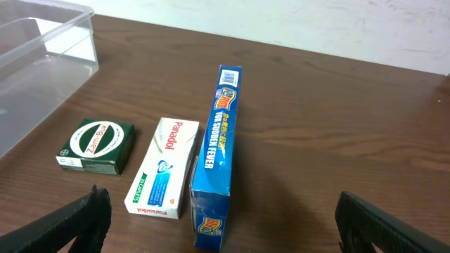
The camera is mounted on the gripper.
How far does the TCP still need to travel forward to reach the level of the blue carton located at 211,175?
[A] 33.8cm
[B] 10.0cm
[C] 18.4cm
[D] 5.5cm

D

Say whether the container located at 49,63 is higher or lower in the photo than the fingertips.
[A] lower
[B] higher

B

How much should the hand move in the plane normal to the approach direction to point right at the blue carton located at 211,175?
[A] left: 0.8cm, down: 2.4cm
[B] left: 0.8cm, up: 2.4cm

A

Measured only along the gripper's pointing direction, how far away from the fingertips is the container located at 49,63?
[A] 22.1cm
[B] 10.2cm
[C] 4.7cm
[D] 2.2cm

A

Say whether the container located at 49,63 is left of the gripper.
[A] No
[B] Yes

B

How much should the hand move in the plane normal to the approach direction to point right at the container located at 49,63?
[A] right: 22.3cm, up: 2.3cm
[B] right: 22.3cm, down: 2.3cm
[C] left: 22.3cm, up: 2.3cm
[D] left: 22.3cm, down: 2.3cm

C

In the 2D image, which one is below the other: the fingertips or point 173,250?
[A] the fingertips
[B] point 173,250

B

